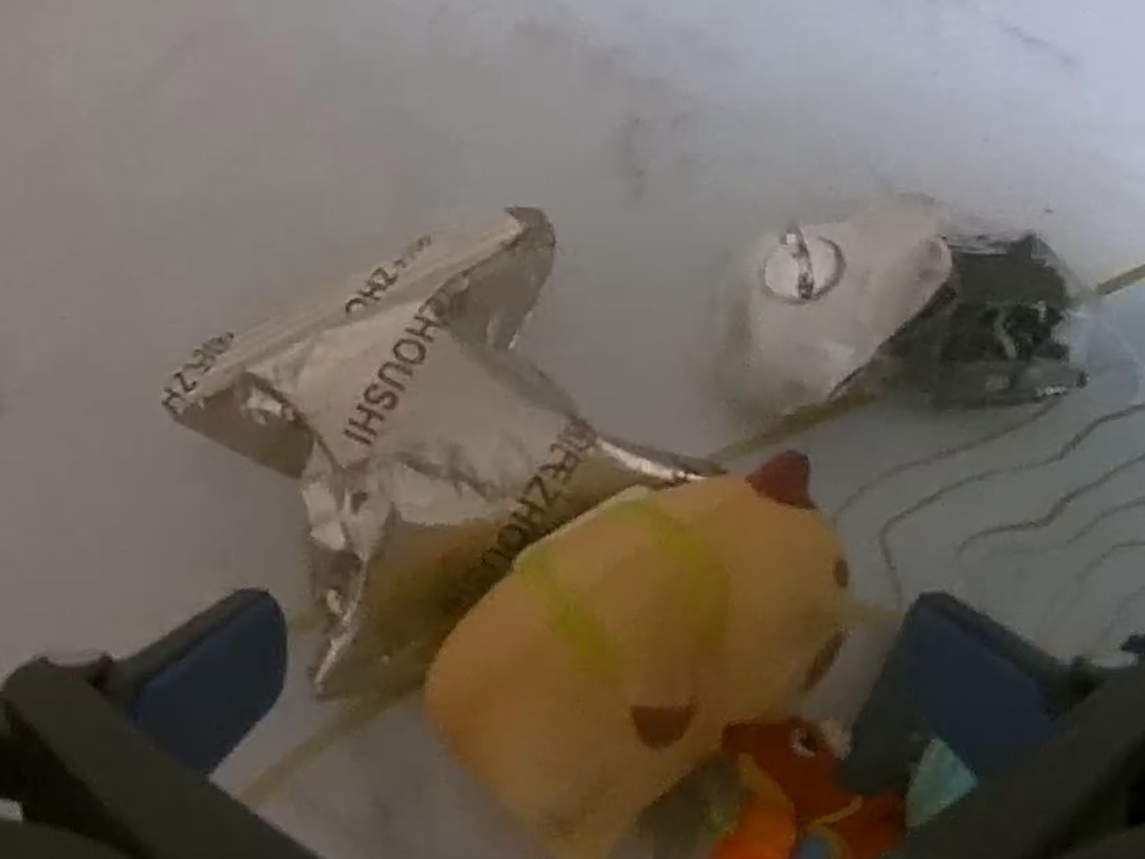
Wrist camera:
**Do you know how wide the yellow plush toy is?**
0.042 m

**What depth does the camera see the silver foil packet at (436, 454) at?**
0.180 m

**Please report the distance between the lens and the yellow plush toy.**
0.153 m

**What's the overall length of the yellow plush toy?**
0.070 m

